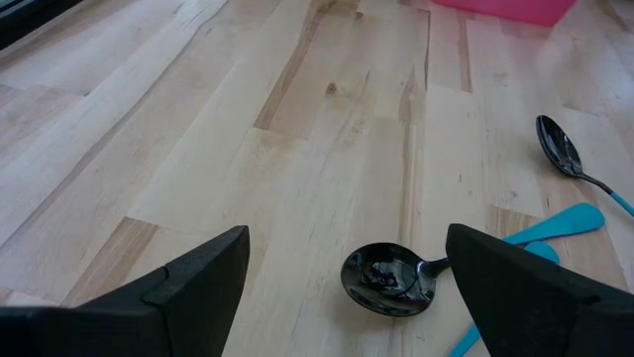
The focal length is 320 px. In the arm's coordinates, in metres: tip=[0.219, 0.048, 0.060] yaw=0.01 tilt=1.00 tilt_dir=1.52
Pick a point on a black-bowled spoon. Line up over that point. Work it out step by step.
Black-bowled spoon: pixel (558, 147)
Going straight down, the gripper lands at: (326, 304)
Offset right in the picture ≈ 0.180 m
Offset up in the picture ≈ 0.117 m
Picture right, in the arm's axes = (cos(yaw), sin(yaw)) = (cos(0.01), sin(0.01)) = (1.000, 0.010)
Picture up, in the arm's axes = (-sin(yaw), cos(yaw)) = (-0.010, 1.000)
Move = offset right × picture right + offset up × picture up = 0.180 × (1.000, 0.010) + 0.117 × (-0.010, 1.000) = (0.179, 0.119) m
Target = tip + move = (0.219, 0.048) + (0.179, 0.119) = (0.398, 0.167) m
Length of the move = √(0.179² + 0.119²) = 0.215 m
Already lined up (within 0.02 m)? 0.215 ≥ 0.02, so no
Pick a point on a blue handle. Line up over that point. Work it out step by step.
Blue handle: pixel (617, 197)
Going straight down, the gripper lands at: (326, 304)
Offset right in the picture ≈ 0.212 m
Offset up in the picture ≈ 0.077 m
Picture right, in the arm's axes = (cos(yaw), sin(yaw)) = (cos(0.01), sin(0.01)) = (1.000, 0.010)
Picture up, in the arm's axes = (-sin(yaw), cos(yaw)) = (-0.010, 1.000)
Move = offset right × picture right + offset up × picture up = 0.212 × (1.000, 0.010) + 0.077 × (-0.010, 1.000) = (0.211, 0.079) m
Target = tip + move = (0.219, 0.048) + (0.211, 0.079) = (0.430, 0.127) m
Length of the move = √(0.211² + 0.079²) = 0.225 m
Already lined up (within 0.02 m)? 0.225 ≥ 0.02, so no
